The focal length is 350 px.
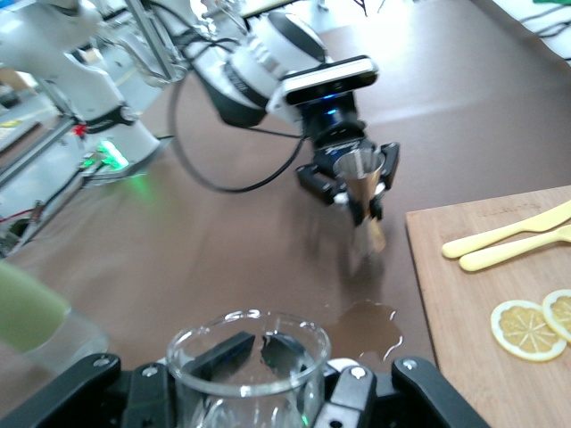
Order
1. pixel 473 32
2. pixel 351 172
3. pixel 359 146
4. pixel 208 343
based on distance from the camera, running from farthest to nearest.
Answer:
pixel 473 32 → pixel 359 146 → pixel 351 172 → pixel 208 343

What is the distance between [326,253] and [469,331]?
0.672 ft

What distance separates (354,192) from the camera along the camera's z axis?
334mm

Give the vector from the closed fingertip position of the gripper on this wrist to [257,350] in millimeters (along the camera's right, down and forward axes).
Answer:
(-1, -8, -32)

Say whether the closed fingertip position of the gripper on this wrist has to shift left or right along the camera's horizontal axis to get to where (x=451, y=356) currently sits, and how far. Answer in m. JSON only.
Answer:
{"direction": "right", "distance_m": 0.163}

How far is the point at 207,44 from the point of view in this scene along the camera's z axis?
1.501 ft

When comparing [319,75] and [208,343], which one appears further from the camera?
[319,75]

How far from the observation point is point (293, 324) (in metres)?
0.162

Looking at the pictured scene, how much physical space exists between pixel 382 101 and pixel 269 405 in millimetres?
757

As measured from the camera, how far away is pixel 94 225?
75.9 cm

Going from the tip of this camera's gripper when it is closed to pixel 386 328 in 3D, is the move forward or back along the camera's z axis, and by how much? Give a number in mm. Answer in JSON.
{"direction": "forward", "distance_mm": 215}

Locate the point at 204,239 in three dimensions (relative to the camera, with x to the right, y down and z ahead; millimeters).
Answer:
(-144, 41, 598)

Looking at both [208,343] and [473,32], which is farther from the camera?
[473,32]

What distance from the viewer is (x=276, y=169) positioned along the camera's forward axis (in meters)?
0.689

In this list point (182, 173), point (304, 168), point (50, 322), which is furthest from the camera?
point (182, 173)

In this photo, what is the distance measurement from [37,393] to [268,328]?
0.259 ft

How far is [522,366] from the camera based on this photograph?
0.297m

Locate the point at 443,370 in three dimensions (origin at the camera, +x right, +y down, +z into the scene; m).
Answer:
(0.143, 0.142, 0.314)

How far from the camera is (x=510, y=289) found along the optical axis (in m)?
0.347

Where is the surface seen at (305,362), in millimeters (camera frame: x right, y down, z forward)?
(6, 49, 114)

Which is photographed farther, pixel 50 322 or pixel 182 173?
pixel 182 173

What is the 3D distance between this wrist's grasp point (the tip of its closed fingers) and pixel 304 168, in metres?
0.253

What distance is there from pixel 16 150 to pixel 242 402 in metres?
1.859

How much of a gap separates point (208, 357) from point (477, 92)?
0.734 metres

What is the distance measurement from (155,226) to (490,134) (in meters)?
0.622

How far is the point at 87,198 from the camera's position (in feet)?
2.858

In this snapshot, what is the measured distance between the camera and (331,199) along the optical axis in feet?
1.178
